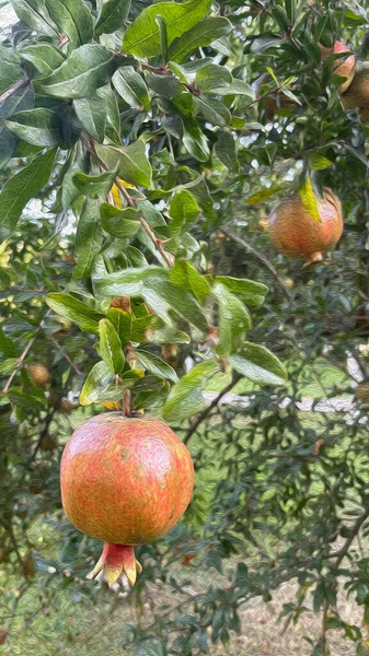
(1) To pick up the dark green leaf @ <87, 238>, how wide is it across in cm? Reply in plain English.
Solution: The real-world width of the dark green leaf @ <87, 238> is close to 1.6 centimetres.
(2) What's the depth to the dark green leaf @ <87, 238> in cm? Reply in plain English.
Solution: Seen from the camera, the dark green leaf @ <87, 238> lies at a depth of 69.2 centimetres.
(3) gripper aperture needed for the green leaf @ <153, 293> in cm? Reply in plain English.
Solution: From the image, the width of the green leaf @ <153, 293> is estimated at 2.2 centimetres.
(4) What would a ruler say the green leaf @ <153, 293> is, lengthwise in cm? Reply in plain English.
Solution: The estimate for the length of the green leaf @ <153, 293> is 6.1 centimetres.
